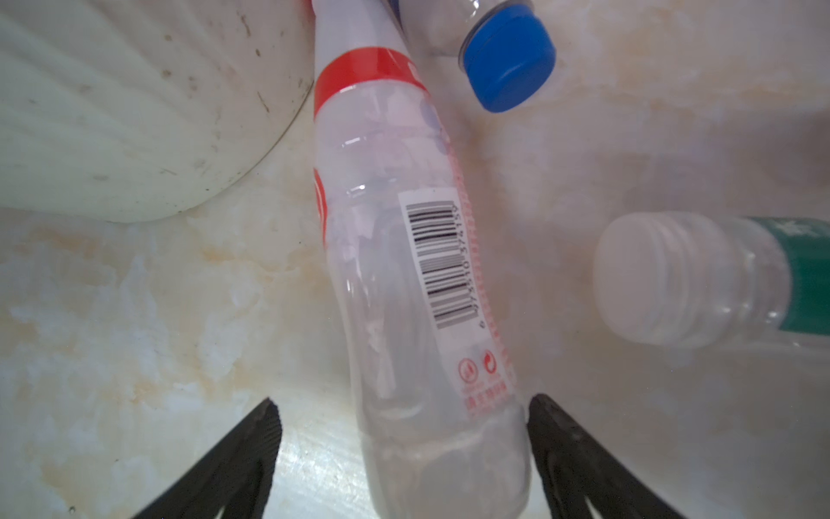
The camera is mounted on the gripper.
gripper-frame vertical shift to the green-labelled bottle at x=701, y=278	up: 4.4 cm
the blue-capped bottle at x=507, y=67 left or right of hand	right
L/R of the green-labelled bottle at x=701, y=278 w.r.t. gripper	right
the green-labelled bottle at x=701, y=278 along-axis offset from the fingertips	0.5 cm
